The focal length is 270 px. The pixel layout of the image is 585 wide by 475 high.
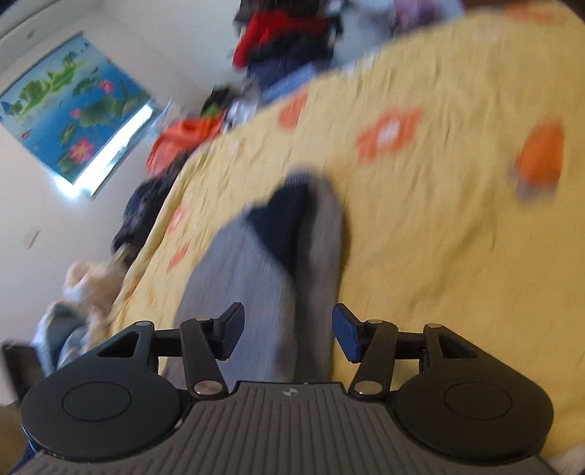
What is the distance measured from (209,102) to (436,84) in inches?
105.62

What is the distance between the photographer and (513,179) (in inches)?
6.14

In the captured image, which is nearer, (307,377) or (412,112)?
(307,377)

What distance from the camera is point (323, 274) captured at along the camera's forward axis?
0.228 metres

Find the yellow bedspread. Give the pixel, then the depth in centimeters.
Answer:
[439,238], 18.7 centimeters

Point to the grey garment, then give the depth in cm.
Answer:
[256,278], 24.4 cm

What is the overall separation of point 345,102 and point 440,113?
21.5cm

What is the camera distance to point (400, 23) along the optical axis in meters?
1.245

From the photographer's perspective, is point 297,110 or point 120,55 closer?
point 297,110

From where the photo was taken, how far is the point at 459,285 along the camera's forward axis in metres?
0.156

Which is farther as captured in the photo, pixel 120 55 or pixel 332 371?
pixel 120 55

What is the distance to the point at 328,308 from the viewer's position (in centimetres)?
21.2

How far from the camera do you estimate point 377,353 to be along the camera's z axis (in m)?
0.073

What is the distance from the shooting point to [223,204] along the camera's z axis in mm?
524

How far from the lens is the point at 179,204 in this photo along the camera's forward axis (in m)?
0.761

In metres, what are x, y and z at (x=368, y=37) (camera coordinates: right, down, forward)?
(0.490, -1.286, 1.275)

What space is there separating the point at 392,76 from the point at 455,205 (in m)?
0.322

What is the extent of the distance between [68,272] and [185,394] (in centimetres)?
109.4

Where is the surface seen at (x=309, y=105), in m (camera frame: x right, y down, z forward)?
(0.042, -0.299, 0.532)
